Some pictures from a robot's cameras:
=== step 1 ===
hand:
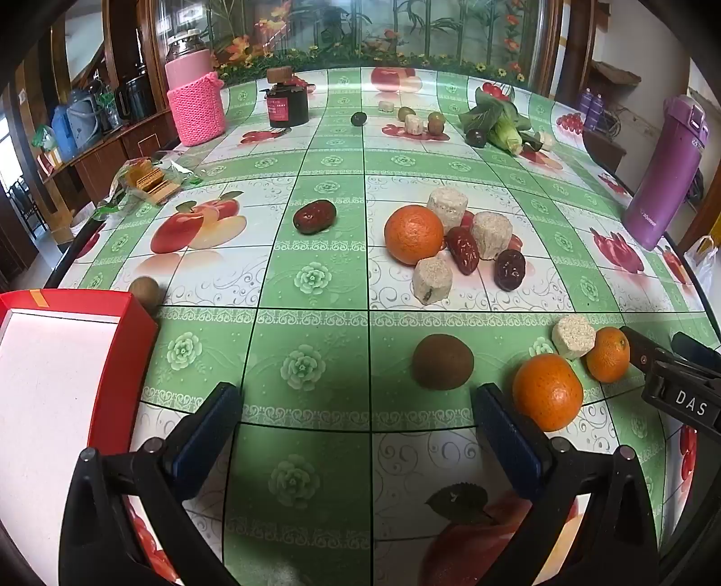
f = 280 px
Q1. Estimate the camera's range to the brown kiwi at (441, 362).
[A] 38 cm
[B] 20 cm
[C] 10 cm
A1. C

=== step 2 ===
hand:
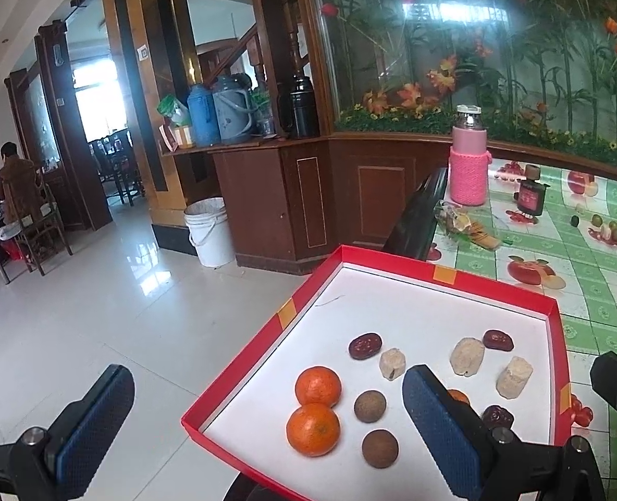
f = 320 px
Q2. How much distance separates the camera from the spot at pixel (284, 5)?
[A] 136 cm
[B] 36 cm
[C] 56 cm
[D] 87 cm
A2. A

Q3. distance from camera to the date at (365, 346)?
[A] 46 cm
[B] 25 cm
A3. B

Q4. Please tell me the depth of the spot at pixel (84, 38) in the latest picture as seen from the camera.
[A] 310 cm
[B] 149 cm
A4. A

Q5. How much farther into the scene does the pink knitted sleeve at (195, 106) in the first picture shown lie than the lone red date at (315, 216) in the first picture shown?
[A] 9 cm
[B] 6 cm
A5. A

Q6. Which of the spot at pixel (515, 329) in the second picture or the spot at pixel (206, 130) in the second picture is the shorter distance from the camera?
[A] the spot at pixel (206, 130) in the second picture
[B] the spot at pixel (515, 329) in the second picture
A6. B

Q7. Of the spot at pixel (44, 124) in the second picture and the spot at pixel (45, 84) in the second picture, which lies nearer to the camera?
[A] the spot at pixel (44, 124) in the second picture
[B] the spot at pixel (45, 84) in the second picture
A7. B

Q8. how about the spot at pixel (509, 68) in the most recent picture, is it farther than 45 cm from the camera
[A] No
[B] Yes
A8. B

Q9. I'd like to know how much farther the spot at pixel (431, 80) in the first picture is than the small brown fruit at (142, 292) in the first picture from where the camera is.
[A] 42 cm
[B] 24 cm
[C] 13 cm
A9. B

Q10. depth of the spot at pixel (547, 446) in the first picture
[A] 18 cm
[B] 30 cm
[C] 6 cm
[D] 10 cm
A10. C

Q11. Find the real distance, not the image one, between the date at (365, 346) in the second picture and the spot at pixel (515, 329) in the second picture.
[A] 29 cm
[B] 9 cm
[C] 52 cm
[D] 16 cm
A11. D

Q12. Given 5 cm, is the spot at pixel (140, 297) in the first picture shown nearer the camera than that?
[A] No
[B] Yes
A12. A

